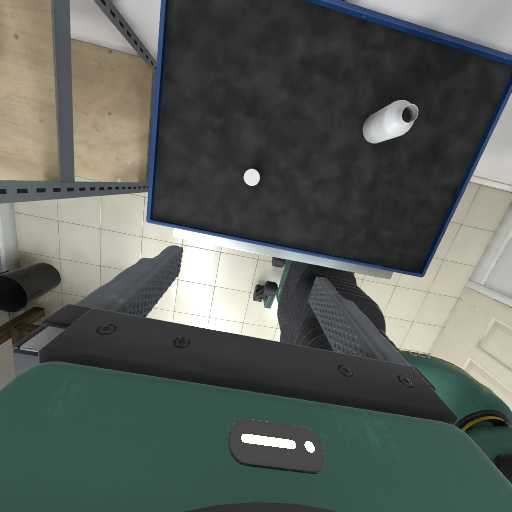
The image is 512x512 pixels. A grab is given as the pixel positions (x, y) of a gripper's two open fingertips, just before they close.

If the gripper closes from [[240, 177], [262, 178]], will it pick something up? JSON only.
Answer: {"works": true}

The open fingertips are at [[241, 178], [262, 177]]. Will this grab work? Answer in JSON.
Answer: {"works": true}

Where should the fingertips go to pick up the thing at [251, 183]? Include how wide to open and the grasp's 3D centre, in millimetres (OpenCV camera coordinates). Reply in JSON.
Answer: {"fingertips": [[240, 170], [262, 184]], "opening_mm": 54, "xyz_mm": [-9, -168, 476]}

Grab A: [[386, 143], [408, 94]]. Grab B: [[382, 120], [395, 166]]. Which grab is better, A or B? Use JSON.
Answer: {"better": "A", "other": "slips"}

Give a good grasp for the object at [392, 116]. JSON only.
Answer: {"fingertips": [[390, 96], [399, 143]]}

